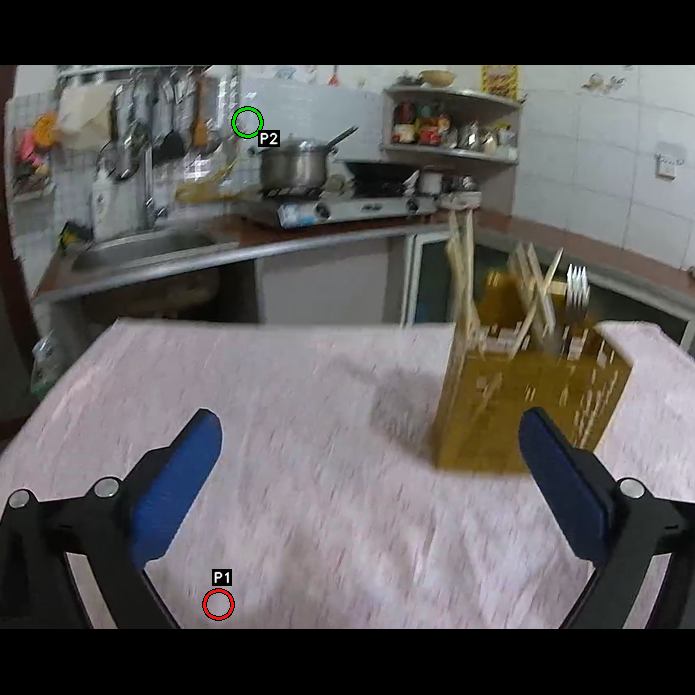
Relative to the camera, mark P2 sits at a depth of 1233 millimetres.
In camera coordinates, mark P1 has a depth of 188 millimetres.
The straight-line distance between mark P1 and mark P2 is 1539 millimetres.
